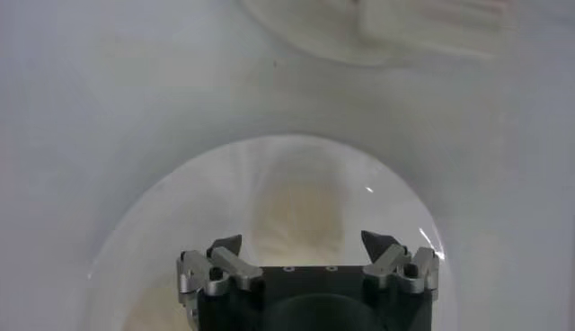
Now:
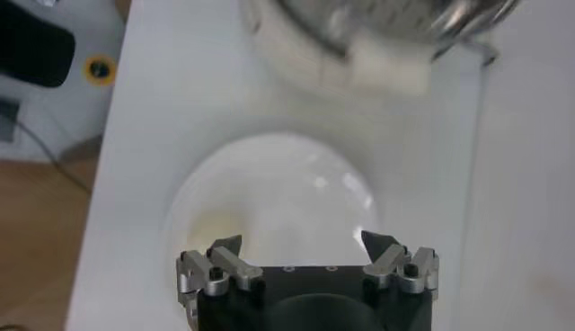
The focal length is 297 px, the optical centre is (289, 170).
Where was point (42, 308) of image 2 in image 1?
out of view
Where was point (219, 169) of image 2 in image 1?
[176, 205]
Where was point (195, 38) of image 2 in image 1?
out of view
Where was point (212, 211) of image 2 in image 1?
[171, 278]
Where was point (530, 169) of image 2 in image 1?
out of view
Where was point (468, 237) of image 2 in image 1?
out of view
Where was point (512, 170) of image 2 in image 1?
out of view
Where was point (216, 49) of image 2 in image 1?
out of view
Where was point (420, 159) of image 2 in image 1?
[506, 159]
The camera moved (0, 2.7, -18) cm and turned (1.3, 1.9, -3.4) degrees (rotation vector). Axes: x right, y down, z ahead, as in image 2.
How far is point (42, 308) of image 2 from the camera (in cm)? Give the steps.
In image 1: out of view, so can't triangulate
Depth by eye ≈ 100.1 cm
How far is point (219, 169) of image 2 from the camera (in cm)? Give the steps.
In image 1: (176, 205)
Lens distortion: small
With the camera's turn undone = (176, 205) rotated by (-1.3, -1.9, 3.4) degrees = (162, 205)
Disparity in x = 162 − 219 = -57 px
Pixels from centre = 162 − 289 = -127 px
Depth = (focal length × move right − pixels from centre × move ahead) ÷ disparity = (297 × 0 − (-127) × (-18)) ÷ (-57) = (0 − 2286) ÷ (-57) = -2286 ÷ (-57) = 40.1 cm
